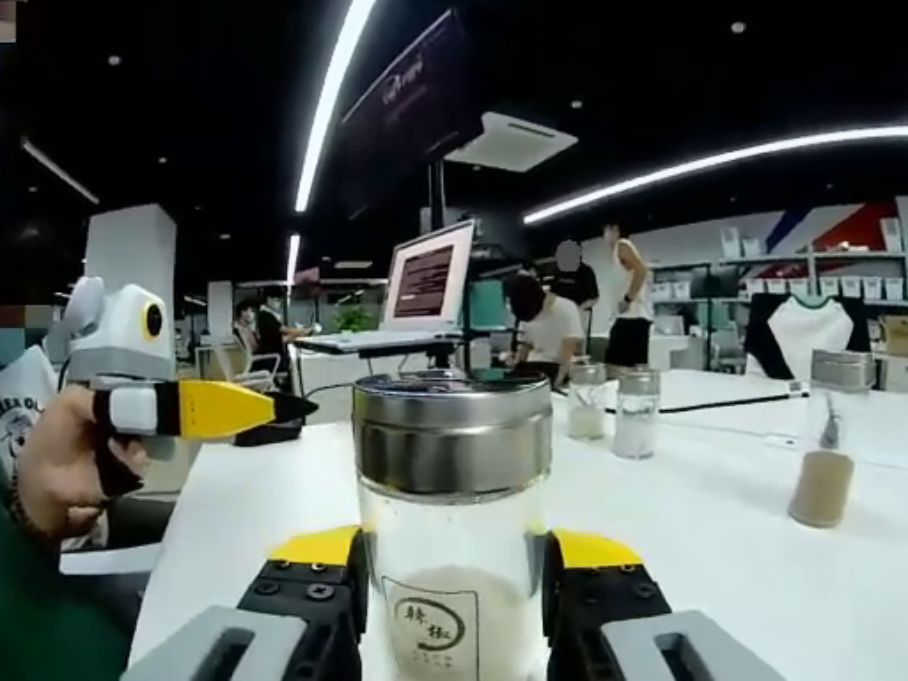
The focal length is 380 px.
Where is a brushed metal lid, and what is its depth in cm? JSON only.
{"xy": [437, 430], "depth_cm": 7.8}
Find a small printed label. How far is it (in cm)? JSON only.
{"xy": [433, 621], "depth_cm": 8.0}
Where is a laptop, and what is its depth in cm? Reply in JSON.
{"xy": [430, 265], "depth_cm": 84.1}
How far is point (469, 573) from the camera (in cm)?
7.9
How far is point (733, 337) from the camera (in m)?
3.79
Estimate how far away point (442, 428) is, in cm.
7.8
